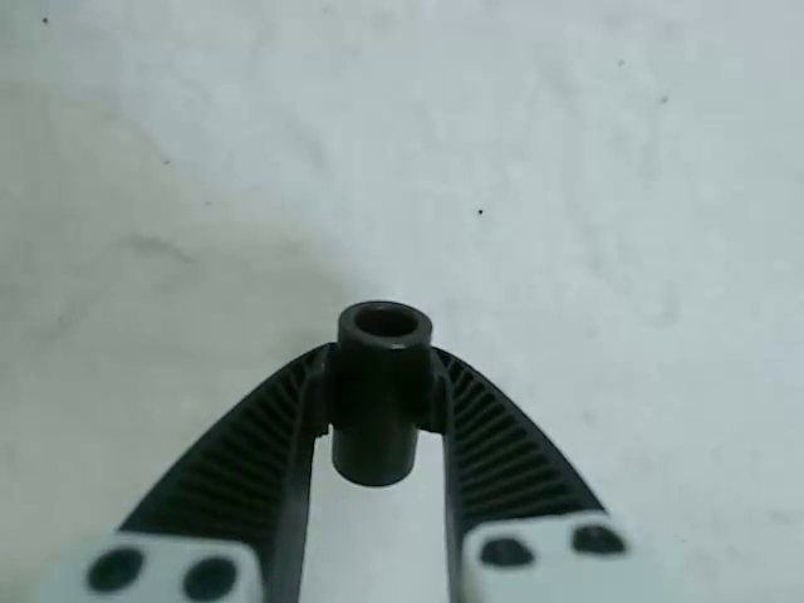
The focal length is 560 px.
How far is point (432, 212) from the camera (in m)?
0.140
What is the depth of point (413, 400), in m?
0.121
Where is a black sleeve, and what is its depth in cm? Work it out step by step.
Location: (376, 413)
Edge pixels: (386, 302), (386, 485)
Apparent size = 485 - 302 = 183 px
Real size: about 4.2 cm
Depth = focal length * real size / apparent size = 560 * 4.2 / 183 = 12.9 cm
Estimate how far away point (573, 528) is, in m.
0.078
